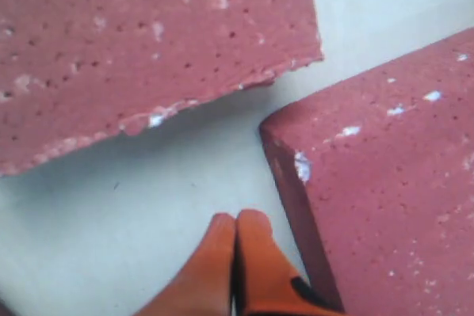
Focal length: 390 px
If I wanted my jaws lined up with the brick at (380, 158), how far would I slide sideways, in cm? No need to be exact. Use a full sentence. Relative to the jaws, the side-to-side position of the brick at (380, 158) is 5 centimeters right.
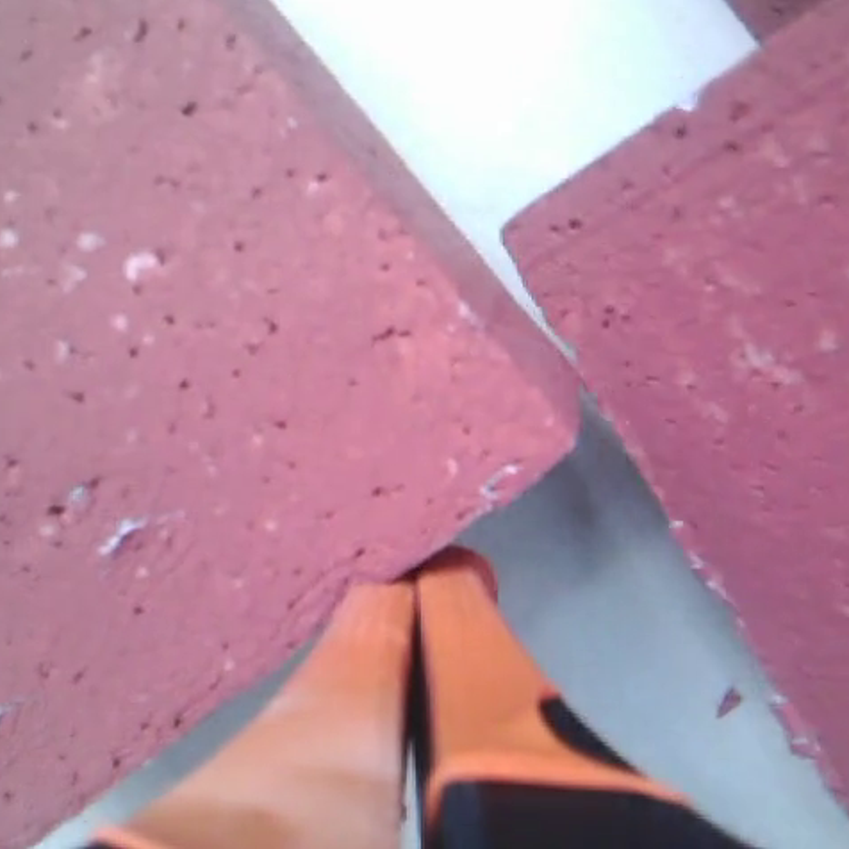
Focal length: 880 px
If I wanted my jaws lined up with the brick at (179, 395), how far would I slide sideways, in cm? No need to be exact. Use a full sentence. Relative to the jaws, the side-to-side position of the brick at (179, 395) is 3 centimeters left.
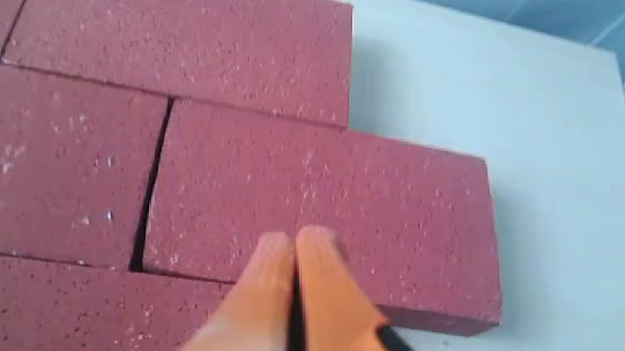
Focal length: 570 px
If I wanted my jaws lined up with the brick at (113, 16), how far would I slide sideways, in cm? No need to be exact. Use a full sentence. Relative to the jaws, the side-to-side position of the brick at (113, 16) is 13 centimeters left.
